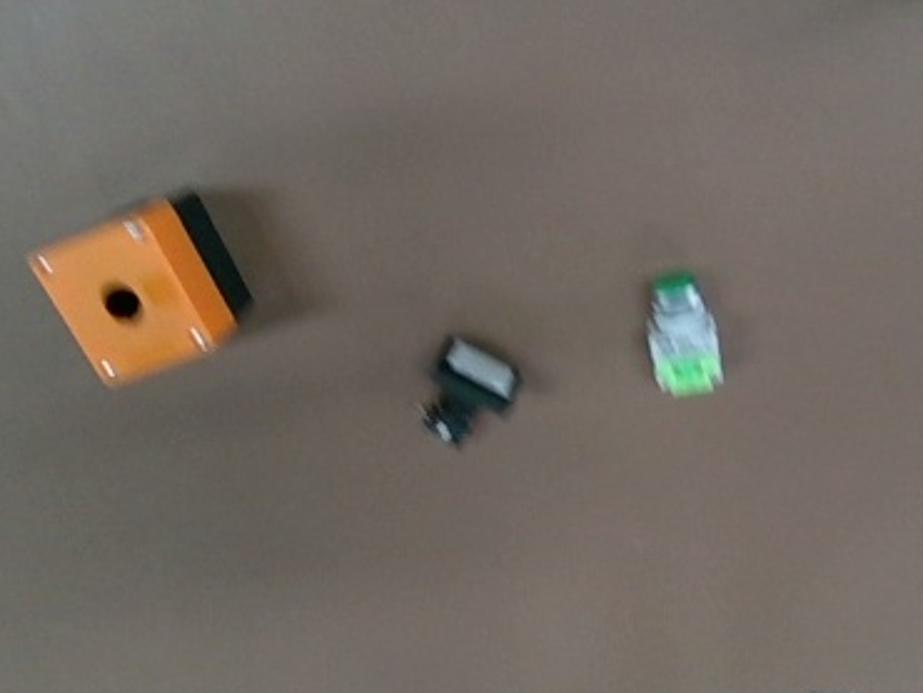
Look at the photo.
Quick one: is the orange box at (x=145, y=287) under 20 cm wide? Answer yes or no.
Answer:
yes
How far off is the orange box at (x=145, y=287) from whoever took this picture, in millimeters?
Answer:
About 505 mm.
